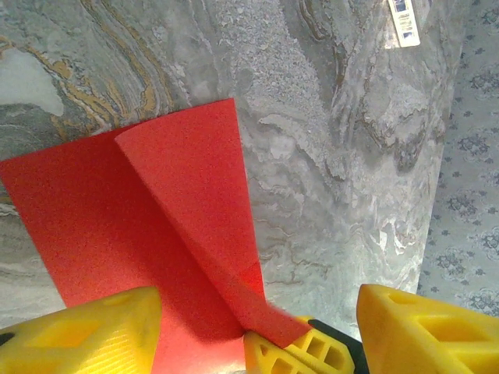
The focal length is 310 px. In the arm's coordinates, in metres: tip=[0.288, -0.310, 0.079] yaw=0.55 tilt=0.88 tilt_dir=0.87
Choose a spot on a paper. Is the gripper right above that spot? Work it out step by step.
Paper: pixel (180, 195)
Spot straight below the gripper: (150, 249)
Gap right in the picture ≈ 0.015 m
Gap up in the picture ≈ 0.021 m
Picture right, in the arm's axes = (cos(yaw), sin(yaw)) = (cos(0.55), sin(0.55)) = (0.853, 0.523)
Picture up, in the arm's axes = (-sin(yaw), cos(yaw)) = (-0.523, 0.853)
Move = gap right × picture right + gap up × picture up = 0.015 × (0.853, 0.523) + 0.021 × (-0.523, 0.853) = (0.002, 0.026) m
Target = tip + move = (0.288, -0.310) + (0.002, 0.026) = (0.290, -0.284) m
Length of the move = √(0.002² + 0.026²) = 0.026 m
Lined up (within 0.02 m)? 0.026 ≥ 0.02, so no
